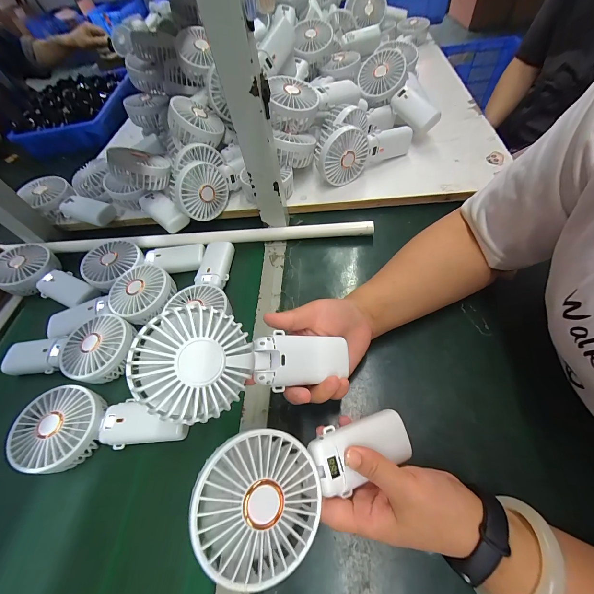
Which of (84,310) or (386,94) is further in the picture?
(386,94)

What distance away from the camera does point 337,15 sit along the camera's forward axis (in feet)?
2.265

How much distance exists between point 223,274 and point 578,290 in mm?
389

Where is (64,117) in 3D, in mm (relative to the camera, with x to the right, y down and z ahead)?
(-553, -427, 684)

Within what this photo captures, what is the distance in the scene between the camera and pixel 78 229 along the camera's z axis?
0.535 m

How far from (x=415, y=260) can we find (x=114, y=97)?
0.881 metres

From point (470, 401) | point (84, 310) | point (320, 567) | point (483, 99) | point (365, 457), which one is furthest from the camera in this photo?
point (483, 99)

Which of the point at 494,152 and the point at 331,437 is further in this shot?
the point at 494,152

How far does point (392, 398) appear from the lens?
308 millimetres

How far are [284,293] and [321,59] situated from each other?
1.739 feet

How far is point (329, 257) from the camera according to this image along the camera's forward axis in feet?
1.423

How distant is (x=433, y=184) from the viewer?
463 millimetres

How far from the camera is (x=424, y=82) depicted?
0.902 m

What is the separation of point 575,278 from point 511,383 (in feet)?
0.513

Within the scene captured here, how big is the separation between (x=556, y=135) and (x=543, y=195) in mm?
45

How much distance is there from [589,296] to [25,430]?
0.540 meters

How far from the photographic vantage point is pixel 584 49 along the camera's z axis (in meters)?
0.596

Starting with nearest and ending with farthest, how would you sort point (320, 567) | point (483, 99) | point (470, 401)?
point (320, 567)
point (470, 401)
point (483, 99)

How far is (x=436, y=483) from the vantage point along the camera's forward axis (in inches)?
7.86

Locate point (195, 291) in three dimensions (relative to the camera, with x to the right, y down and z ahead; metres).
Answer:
(-0.146, -0.007, 0.407)

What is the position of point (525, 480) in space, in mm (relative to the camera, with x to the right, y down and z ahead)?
(216, 173, 256)

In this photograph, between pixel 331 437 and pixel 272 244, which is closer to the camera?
pixel 331 437

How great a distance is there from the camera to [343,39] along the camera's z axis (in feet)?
2.091
